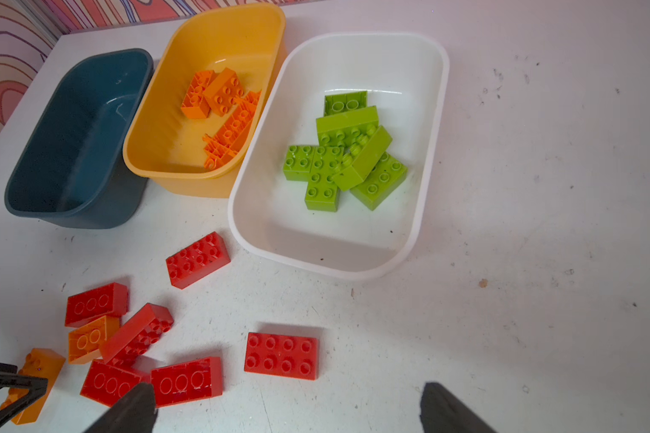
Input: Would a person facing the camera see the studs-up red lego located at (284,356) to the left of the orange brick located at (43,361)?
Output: yes
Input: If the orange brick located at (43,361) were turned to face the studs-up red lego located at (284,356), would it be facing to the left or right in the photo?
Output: right
